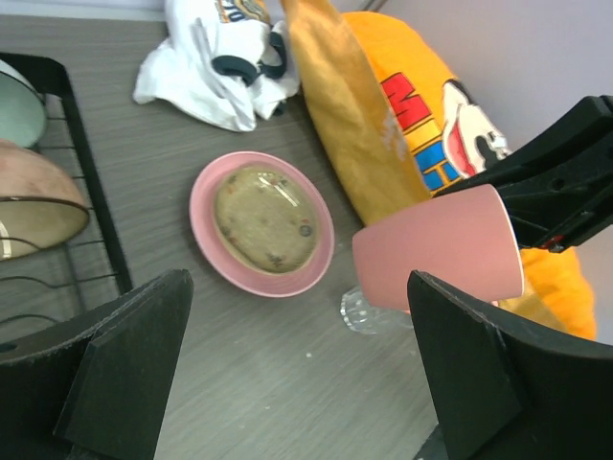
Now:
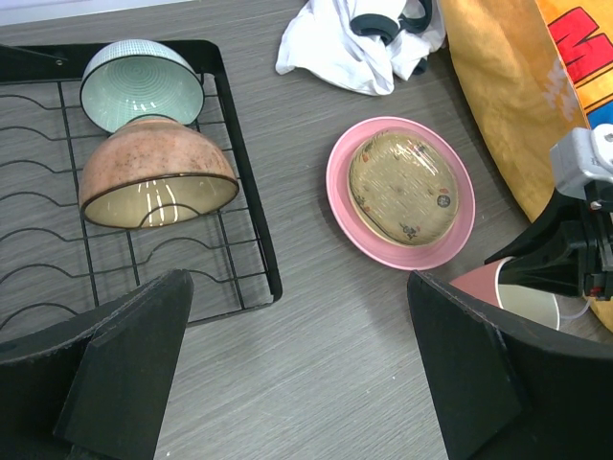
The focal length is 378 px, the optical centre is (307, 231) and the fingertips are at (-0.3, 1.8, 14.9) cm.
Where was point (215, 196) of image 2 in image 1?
[61, 227]
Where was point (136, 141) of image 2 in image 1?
out of view
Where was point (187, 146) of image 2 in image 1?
[23, 167]
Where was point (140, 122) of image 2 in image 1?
out of view
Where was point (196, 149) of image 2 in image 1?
[36, 171]
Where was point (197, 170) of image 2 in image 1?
[37, 194]
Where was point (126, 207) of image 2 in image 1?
out of view
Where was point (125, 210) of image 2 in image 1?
out of view
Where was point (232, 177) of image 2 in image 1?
[82, 205]
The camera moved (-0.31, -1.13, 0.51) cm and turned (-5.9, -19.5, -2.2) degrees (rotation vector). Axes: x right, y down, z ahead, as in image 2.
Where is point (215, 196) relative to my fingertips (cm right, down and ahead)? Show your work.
Same point in image 1: (61, 227)
Lens distortion: small, but the shift is too small to rely on once the turn is undone
Depth ≈ 36.1 cm
Right of the camera = (x − centre x) × depth / focal length = (215 − 307) × 36.1 / 378 = -8.8 cm
Down from the camera = (y − centre y) × depth / focal length = (196 − 231) × 36.1 / 378 = -3.3 cm
From the fingertips = (right, down, depth) − fingertips = (-8.8, -3.3, 36.1) − (-0.3, 1.8, 14.9) = (-8.5, -5.1, 21.2) cm
Is that point where the fingertips would close? no
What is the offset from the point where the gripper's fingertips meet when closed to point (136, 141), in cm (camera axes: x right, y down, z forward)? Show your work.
Same point in image 1: out of view, so can't triangulate
Depth ≈ 27.6 cm
Right of the camera ≈ -12.6 cm
Down from the camera ≈ -6.7 cm
From the fingertips = (right, down, depth) − fingertips = (-12.6, -6.7, 27.6) − (-0.3, 1.8, 14.9) = (-12.3, -8.5, 12.7) cm
Is that point where the fingertips would close? no
